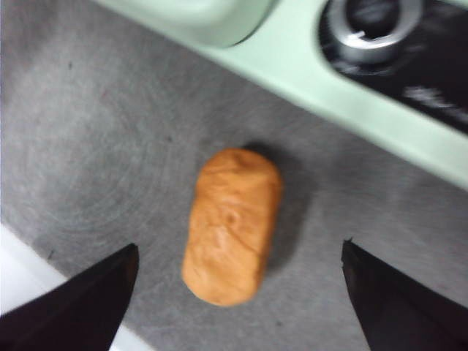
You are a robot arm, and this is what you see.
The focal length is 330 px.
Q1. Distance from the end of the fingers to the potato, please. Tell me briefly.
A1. Close to 5.7 centimeters.

